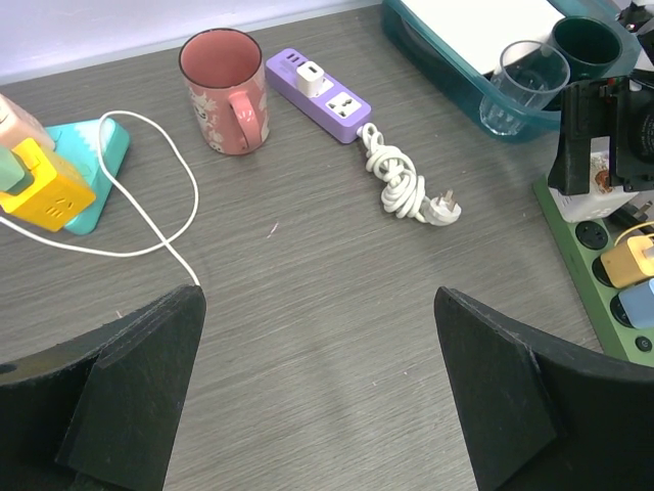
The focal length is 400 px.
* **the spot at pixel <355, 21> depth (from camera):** 61.6 centimetres
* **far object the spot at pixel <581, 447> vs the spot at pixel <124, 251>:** the spot at pixel <124, 251>
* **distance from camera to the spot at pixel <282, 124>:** 52.9 centimetres
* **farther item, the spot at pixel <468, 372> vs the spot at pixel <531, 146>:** the spot at pixel <531, 146>
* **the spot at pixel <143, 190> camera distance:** 47.8 centimetres
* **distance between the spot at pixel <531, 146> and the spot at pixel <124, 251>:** 52.9 centimetres
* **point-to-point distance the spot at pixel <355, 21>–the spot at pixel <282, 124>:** 22.9 centimetres
